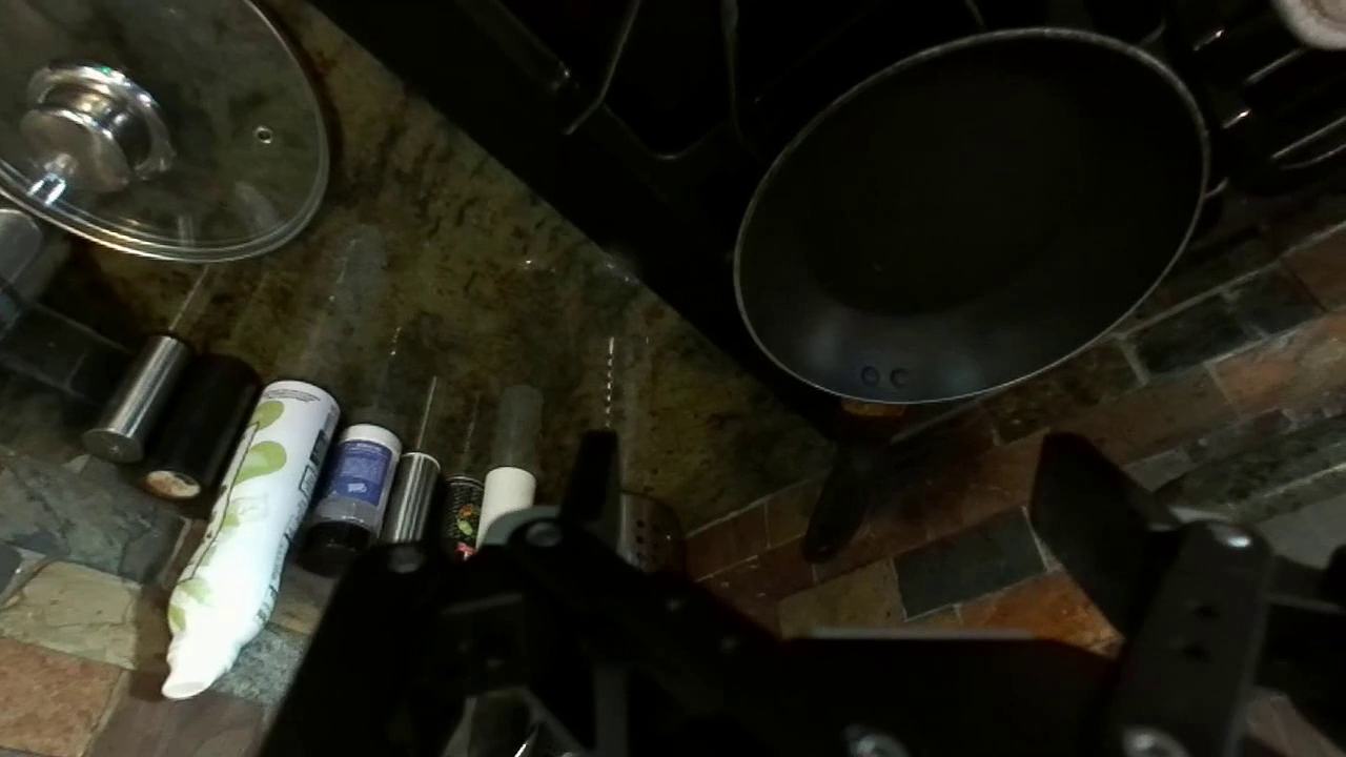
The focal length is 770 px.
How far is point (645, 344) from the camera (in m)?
0.53
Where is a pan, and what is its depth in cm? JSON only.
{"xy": [973, 210], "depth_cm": 37.6}
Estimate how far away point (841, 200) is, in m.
0.37
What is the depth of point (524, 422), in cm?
57.7
